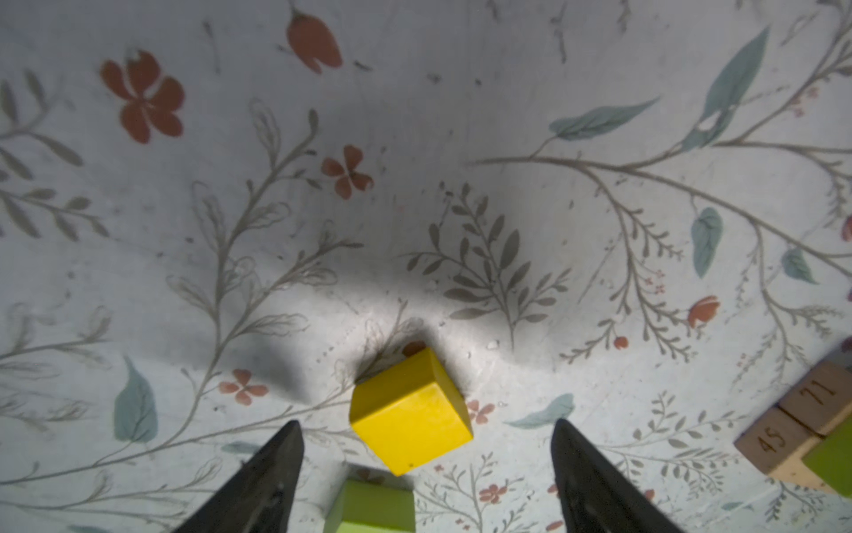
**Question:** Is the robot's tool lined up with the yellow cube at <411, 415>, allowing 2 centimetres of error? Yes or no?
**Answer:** yes

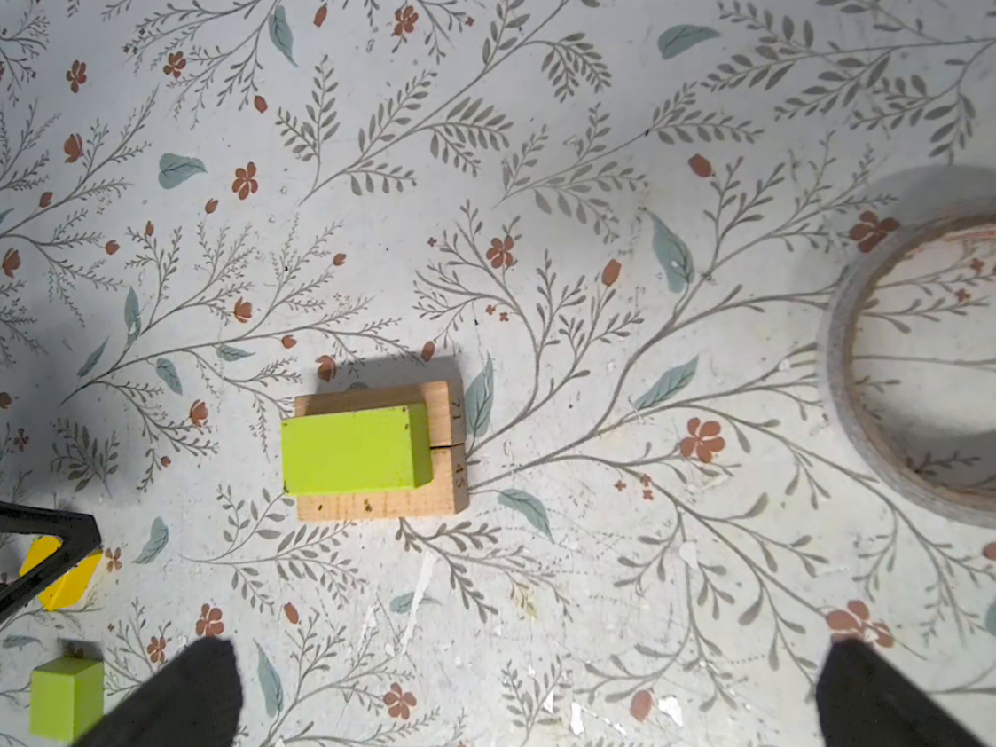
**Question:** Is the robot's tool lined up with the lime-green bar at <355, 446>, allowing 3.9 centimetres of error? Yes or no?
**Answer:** no

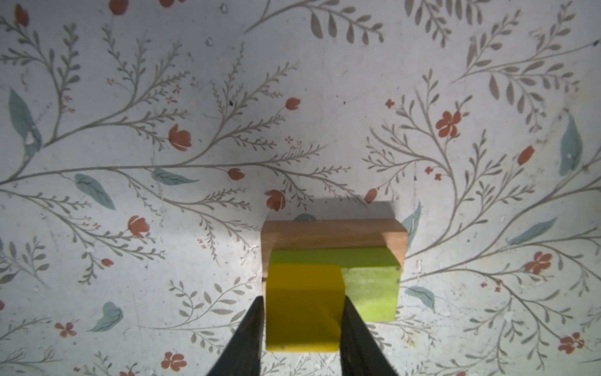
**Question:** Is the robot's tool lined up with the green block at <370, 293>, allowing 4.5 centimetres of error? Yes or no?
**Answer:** yes

